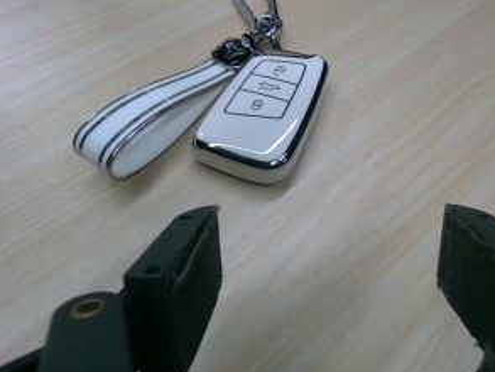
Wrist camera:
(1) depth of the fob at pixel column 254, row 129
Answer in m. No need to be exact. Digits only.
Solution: 0.14
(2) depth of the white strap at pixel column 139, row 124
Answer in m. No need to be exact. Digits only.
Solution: 0.13
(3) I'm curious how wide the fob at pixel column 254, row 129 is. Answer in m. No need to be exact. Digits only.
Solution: 0.04
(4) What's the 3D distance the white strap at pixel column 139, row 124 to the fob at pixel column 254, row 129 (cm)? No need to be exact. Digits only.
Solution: 4
